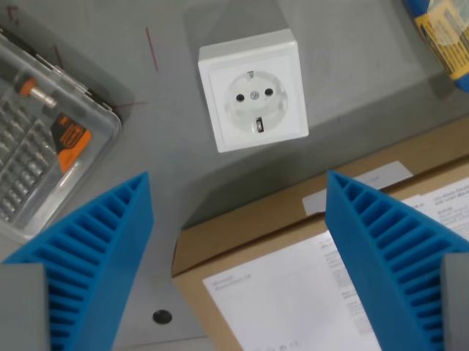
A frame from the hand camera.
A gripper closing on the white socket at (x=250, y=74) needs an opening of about 5.9 centimetres.
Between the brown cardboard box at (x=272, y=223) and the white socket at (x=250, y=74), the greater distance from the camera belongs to the brown cardboard box.
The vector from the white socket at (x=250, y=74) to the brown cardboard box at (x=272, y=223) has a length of 10.6 centimetres.
